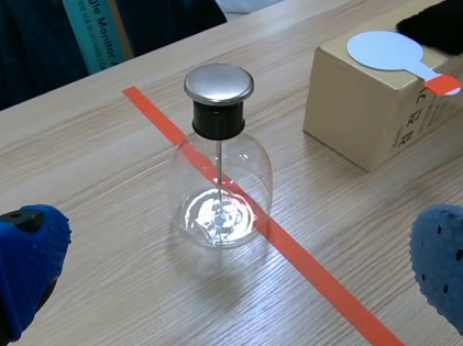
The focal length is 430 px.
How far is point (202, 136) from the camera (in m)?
0.328
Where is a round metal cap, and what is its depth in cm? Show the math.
Location: (217, 84)
Edge pixels: (185, 84), (253, 84)
Apparent size = 253 − 185 = 68 px
Real size ≈ 4.7 cm
Distance from the camera = focal length × real size ÷ apparent size = 430 × 4.7 ÷ 68 = 29.7 cm
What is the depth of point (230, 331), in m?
0.342
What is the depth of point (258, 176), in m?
0.351
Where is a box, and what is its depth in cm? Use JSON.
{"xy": [368, 113], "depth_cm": 40.8}
